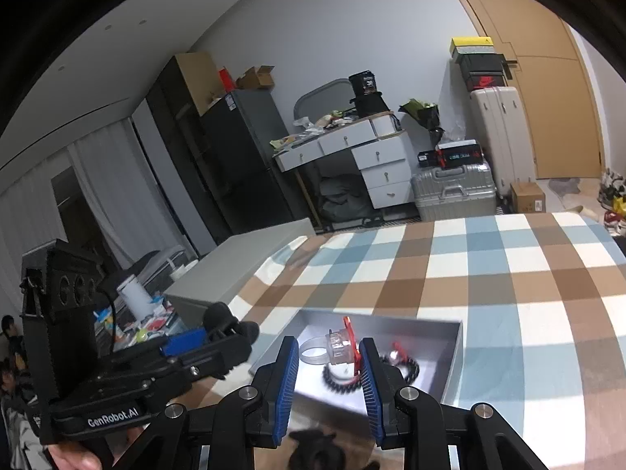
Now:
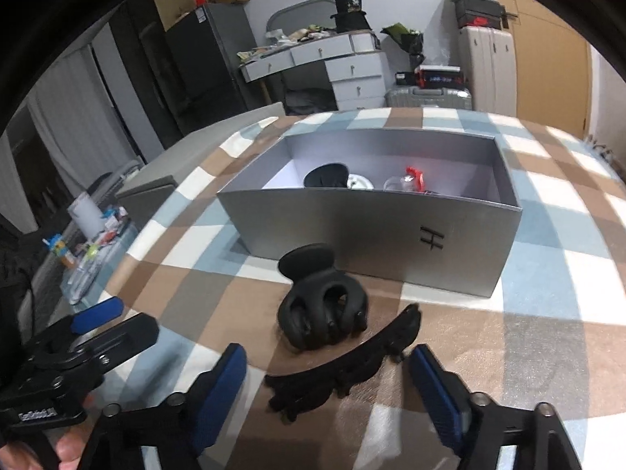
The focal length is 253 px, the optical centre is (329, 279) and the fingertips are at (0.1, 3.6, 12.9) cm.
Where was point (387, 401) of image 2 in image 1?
out of view
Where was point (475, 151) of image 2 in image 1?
[445, 333]
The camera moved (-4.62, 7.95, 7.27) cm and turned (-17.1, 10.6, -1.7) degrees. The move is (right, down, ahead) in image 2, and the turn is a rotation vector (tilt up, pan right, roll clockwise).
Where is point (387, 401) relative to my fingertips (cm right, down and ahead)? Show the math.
In image 1: out of view, so can't triangulate
Depth ~ 11.0 cm
Right of the camera ~ 2.8 cm
Down from the camera ~ 5.9 cm
From the fingertips = (right, down, depth) - fingertips = (2.8, 5.9, 11.0) - (0.1, 3.6, 12.9) = (2.7, 2.3, -1.9) cm
Would the fingertips close on that exact spot? maybe
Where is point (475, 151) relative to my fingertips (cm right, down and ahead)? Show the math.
In image 1: (445, 333)
Lens distortion: too large to triangulate
Depth ~ 14.6 cm
Right of the camera ~ 10.8 cm
Down from the camera ~ -9.4 cm
From the fingertips = (right, down, depth) - fingertips = (10.8, -9.4, 14.6) - (0.1, 3.6, 12.9) = (10.7, -13.0, 1.7) cm
Would the fingertips close on that exact spot? no
